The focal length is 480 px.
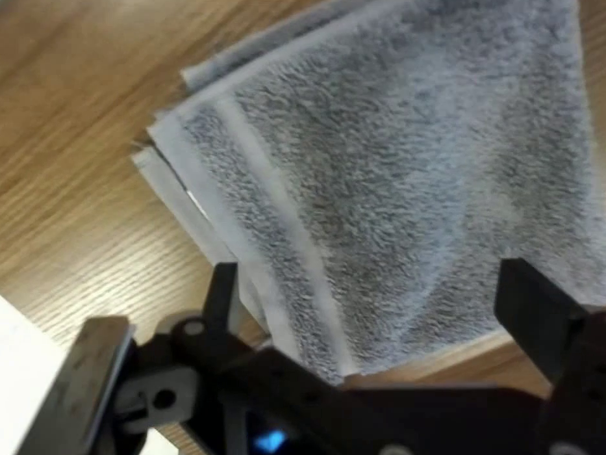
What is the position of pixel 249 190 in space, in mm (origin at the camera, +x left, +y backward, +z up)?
(24, -209, 16)

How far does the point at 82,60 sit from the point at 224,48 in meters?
0.06

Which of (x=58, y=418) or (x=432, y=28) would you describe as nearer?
(x=58, y=418)

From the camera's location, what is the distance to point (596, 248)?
0.684ft

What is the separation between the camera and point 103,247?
249 millimetres

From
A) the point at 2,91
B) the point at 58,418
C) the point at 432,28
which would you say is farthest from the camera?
the point at 2,91

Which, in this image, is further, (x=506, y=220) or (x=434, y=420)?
(x=506, y=220)

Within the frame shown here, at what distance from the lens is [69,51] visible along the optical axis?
20.1cm

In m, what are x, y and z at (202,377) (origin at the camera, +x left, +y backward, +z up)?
(0.022, -0.103, -0.033)

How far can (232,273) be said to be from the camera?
0.480ft

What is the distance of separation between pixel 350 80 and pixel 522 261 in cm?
8.8

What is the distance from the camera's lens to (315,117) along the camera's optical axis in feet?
0.62

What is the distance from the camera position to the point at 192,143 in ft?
0.66

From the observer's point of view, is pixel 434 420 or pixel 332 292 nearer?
pixel 434 420

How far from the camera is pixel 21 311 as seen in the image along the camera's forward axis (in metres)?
0.28

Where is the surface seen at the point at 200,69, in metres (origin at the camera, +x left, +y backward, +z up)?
(0.042, -0.195, 0.065)

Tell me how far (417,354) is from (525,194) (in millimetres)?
97

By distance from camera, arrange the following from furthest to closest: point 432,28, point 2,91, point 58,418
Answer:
point 2,91, point 432,28, point 58,418

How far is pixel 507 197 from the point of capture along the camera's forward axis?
206mm

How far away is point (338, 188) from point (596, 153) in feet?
0.37

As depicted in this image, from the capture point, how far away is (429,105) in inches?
7.14

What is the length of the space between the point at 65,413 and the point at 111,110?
6.29 inches

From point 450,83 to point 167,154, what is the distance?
117 millimetres
